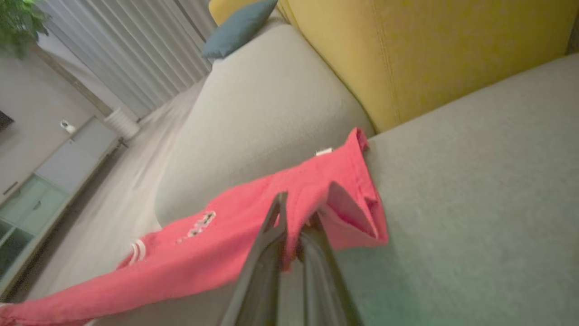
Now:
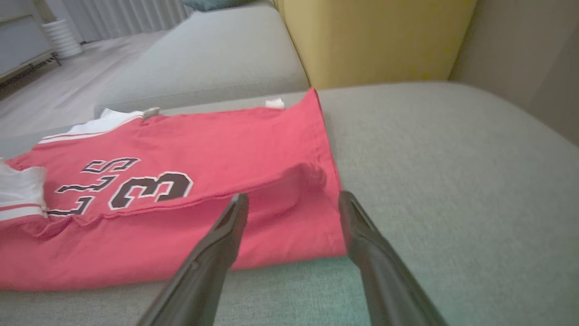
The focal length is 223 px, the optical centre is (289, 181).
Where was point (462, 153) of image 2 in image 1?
out of view
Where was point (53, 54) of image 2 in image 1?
[120, 140]
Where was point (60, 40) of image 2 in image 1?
[121, 126]
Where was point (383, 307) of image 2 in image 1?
on the gripper
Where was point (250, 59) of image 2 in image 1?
[285, 106]
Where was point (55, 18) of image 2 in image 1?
[112, 109]
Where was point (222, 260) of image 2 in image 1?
on the gripper
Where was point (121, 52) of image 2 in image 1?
[168, 118]
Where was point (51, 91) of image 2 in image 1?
[127, 173]
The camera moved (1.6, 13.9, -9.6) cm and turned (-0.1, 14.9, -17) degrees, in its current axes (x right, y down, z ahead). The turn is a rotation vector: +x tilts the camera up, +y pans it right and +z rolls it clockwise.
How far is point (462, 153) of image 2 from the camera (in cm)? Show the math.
Match in image 1: out of view, so can't triangulate
Estimated depth ≈ 23.4 cm
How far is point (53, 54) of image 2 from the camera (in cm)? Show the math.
Match in image 1: (120, 140)
Lens distortion: too large to triangulate
Estimated depth ≈ 223.0 cm
